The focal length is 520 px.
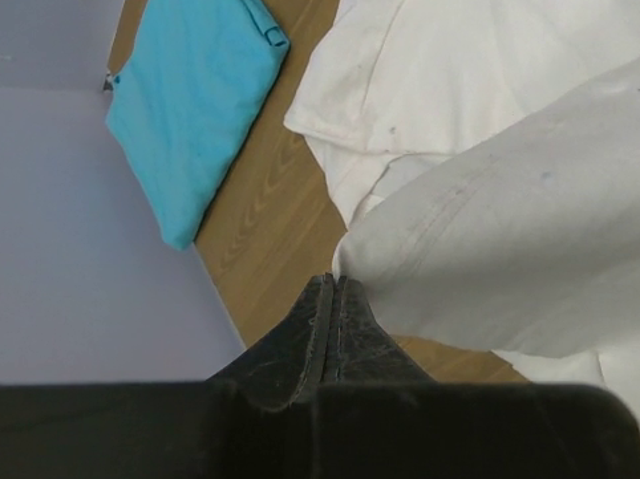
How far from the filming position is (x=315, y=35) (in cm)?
36.5

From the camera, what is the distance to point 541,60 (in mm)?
243

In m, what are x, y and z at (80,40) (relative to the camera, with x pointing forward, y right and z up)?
(0.621, -0.280, 0.234)

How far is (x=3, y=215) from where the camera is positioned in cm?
52.9

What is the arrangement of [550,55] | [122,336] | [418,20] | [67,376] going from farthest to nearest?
1. [122,336]
2. [67,376]
3. [418,20]
4. [550,55]

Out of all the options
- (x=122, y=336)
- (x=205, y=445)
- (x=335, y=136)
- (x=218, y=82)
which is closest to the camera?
(x=205, y=445)

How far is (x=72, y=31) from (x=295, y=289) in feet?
1.395

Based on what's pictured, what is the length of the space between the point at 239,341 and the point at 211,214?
140mm

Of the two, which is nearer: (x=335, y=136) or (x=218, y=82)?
(x=335, y=136)

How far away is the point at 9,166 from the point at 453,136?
488mm

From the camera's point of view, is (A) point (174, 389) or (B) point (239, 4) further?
(B) point (239, 4)

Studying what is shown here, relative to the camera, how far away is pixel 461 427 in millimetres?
32

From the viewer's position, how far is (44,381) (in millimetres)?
458

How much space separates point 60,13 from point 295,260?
0.410 meters

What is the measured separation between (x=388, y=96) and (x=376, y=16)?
0.152 feet

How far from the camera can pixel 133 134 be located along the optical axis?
0.562m

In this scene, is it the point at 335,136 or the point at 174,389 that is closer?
the point at 174,389

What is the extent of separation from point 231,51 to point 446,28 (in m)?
0.197

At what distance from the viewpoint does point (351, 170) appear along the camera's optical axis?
1.131ft

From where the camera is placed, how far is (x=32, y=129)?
0.608m

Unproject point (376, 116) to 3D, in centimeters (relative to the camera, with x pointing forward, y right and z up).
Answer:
(31.9, 3.5, 7.7)

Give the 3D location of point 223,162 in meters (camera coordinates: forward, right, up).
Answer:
(0.455, -0.082, 0.067)

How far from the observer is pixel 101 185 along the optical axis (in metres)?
0.606
